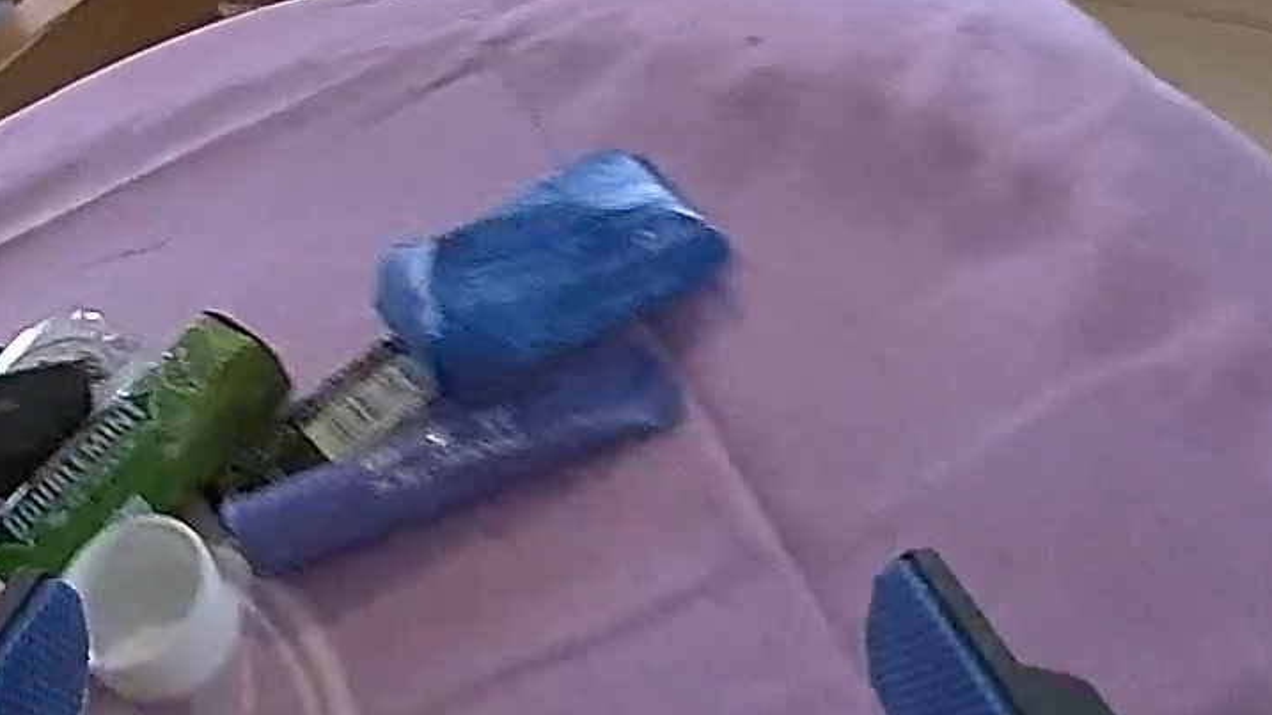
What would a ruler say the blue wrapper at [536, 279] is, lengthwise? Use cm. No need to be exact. Roughly 7 cm.
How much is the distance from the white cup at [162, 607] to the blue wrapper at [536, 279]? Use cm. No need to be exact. Roughly 11 cm.
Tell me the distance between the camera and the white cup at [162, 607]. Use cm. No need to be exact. Roughly 21 cm.
